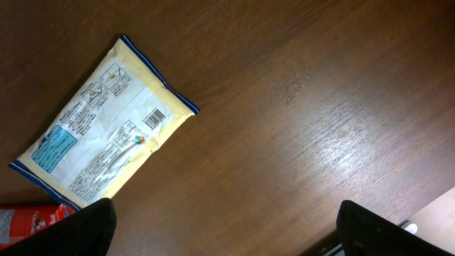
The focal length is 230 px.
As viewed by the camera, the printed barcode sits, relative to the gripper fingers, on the left.
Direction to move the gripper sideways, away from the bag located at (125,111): right.
